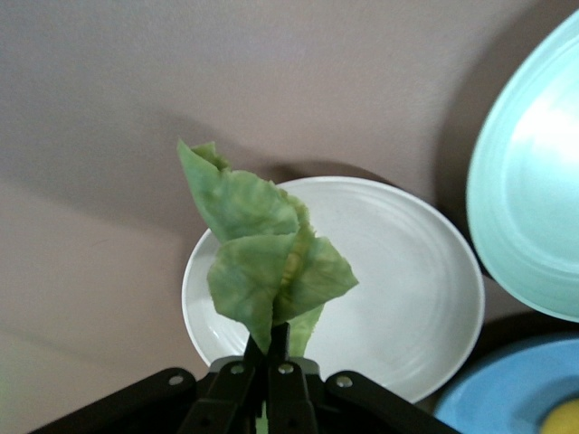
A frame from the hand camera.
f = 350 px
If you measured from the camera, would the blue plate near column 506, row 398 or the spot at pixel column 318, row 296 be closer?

The spot at pixel column 318, row 296.

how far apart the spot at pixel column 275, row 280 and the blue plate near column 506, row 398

~24.9 cm.

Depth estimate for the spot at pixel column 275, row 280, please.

~13.6 cm.

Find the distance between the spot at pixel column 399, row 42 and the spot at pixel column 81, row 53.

~18.1 cm.

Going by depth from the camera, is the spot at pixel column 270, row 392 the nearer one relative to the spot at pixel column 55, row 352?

Yes.

